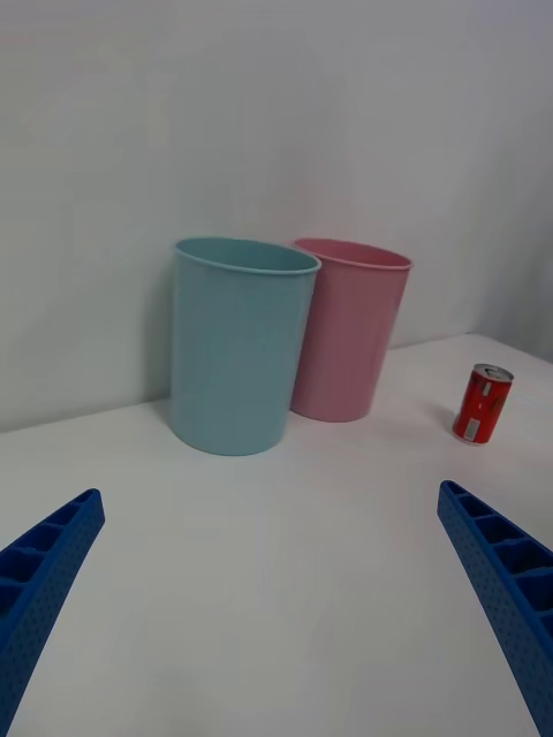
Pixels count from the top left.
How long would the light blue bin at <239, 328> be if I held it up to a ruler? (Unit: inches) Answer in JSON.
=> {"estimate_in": 10.5}
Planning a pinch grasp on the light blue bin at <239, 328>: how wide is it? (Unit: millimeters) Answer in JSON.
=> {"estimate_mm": 139}
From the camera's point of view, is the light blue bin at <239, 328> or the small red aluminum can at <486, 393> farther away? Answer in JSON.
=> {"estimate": "small red aluminum can"}
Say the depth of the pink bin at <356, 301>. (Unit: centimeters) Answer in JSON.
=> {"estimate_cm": 54.7}
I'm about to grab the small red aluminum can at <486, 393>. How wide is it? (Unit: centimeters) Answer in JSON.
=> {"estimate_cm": 5.0}
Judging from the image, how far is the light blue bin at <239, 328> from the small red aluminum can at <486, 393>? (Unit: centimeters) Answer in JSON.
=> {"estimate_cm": 35.3}
